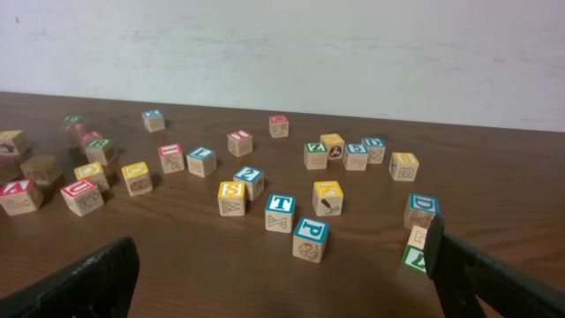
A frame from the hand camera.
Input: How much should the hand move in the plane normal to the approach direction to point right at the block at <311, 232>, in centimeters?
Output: right 3.0cm, then down 11.2cm
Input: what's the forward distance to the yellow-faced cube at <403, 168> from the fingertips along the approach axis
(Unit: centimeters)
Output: 29.1cm
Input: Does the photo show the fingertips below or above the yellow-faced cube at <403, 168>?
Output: below
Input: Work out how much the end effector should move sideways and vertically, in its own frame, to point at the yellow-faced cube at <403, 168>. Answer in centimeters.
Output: right 17.2cm, then down 11.0cm
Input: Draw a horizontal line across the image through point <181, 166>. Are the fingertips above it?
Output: no
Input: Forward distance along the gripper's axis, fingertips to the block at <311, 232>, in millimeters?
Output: 154mm
